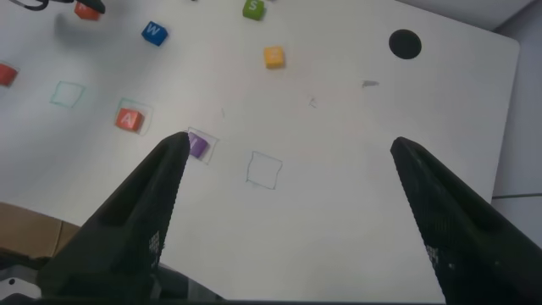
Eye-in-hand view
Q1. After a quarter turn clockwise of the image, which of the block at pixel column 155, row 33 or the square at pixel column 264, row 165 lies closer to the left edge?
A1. the square

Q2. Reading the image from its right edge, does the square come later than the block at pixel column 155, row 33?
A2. no

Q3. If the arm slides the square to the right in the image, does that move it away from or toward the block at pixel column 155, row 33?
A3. away from

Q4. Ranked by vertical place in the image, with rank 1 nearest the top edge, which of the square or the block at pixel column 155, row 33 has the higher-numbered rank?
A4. the square

